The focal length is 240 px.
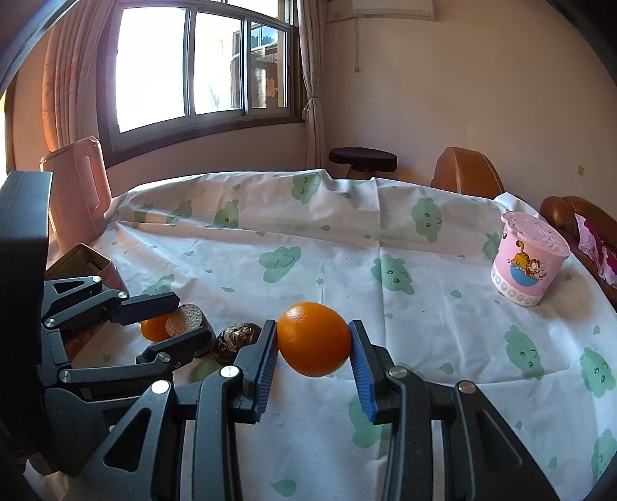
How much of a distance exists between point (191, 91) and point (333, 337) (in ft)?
5.261

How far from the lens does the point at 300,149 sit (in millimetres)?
2115

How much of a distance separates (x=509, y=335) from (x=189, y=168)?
1551 millimetres

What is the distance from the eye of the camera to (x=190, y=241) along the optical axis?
0.299m

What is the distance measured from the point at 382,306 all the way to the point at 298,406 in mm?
114

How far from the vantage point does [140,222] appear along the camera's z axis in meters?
0.341

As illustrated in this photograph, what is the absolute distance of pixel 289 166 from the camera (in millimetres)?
2066

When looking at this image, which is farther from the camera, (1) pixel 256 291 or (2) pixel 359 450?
(1) pixel 256 291

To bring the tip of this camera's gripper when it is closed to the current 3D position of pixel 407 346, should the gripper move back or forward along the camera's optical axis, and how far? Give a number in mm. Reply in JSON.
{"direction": "forward", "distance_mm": 37}

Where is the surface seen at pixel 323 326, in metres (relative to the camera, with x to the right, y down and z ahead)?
(0.005, 0.027, 0.104)

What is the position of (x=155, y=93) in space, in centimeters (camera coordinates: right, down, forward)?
(-89.0, -98.7, 85.3)

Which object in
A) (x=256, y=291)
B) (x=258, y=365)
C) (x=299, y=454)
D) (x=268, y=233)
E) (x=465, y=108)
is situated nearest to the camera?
(x=258, y=365)

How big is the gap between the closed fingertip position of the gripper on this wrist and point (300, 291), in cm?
9.5

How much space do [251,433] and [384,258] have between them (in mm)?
223

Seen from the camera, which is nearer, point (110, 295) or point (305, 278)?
point (110, 295)

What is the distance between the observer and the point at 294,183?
0.332m

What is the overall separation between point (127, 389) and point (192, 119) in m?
1.562

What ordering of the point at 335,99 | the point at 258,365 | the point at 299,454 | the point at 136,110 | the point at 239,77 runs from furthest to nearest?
1. the point at 335,99
2. the point at 239,77
3. the point at 136,110
4. the point at 299,454
5. the point at 258,365

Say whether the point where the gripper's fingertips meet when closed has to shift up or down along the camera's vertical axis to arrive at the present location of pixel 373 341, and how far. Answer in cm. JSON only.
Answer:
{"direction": "down", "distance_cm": 2.2}

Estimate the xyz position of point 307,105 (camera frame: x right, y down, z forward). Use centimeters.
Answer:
(-3.1, -150.3, 185.2)

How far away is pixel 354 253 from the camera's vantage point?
0.908 feet

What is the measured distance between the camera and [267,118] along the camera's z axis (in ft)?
5.302

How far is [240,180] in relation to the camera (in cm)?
34.5

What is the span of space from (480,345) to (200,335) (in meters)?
0.226

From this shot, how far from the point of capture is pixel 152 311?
0.141 metres

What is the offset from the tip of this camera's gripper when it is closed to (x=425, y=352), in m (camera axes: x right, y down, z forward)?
(0.088, 0.031, 0.031)
